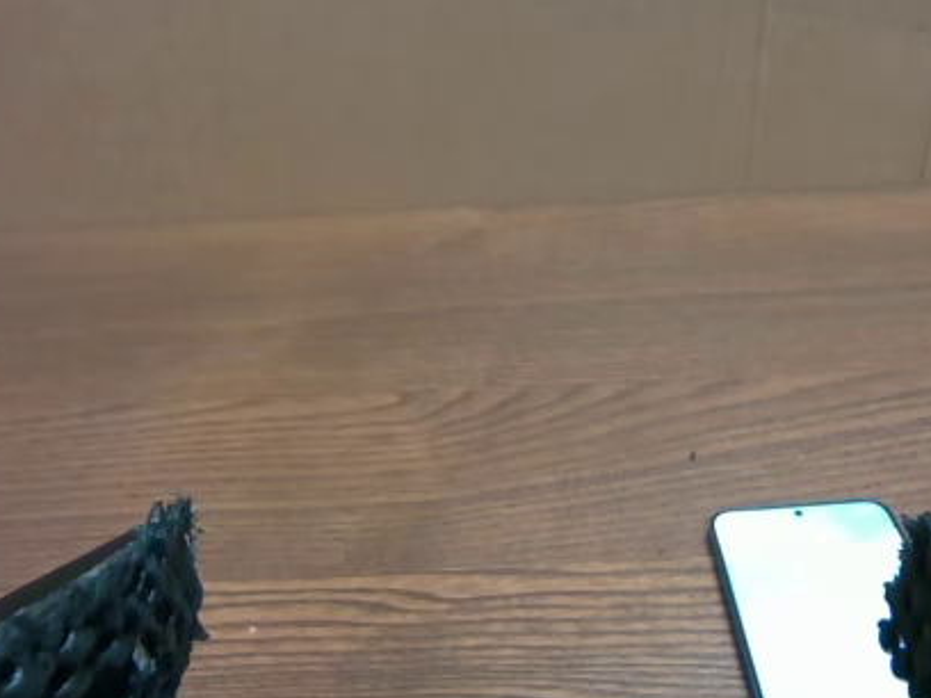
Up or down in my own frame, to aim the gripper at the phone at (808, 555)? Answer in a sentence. Go down.
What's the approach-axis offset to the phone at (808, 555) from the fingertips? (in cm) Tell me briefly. 14.6cm from the fingertips.
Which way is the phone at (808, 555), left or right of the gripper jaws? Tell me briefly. Confirmed: right.
